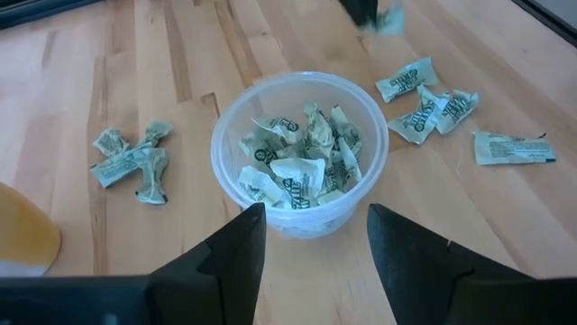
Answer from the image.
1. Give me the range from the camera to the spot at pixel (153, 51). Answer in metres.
0.374
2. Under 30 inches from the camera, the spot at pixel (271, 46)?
Yes.
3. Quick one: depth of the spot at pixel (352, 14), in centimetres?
23.4
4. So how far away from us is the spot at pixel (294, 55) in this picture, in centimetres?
33.7
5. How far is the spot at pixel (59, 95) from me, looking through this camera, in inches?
13.9
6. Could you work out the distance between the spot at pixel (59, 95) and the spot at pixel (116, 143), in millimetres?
142
